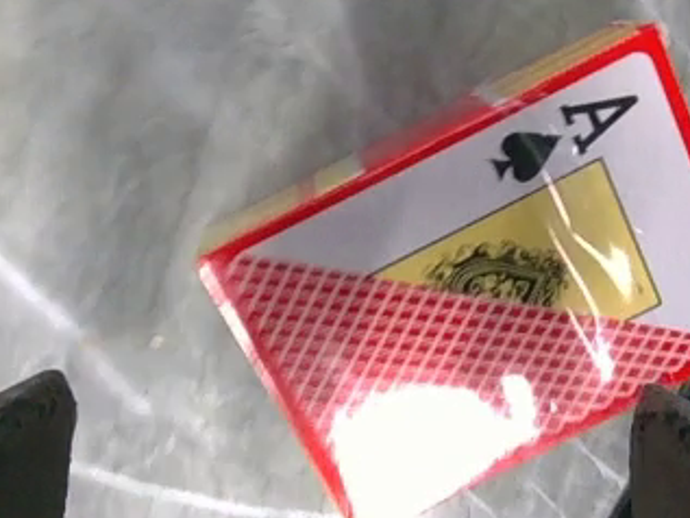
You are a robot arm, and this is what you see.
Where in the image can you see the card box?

x=486, y=270

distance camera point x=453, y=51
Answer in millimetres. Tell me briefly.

Somewhere near 180 millimeters.

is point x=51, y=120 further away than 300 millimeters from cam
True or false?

False

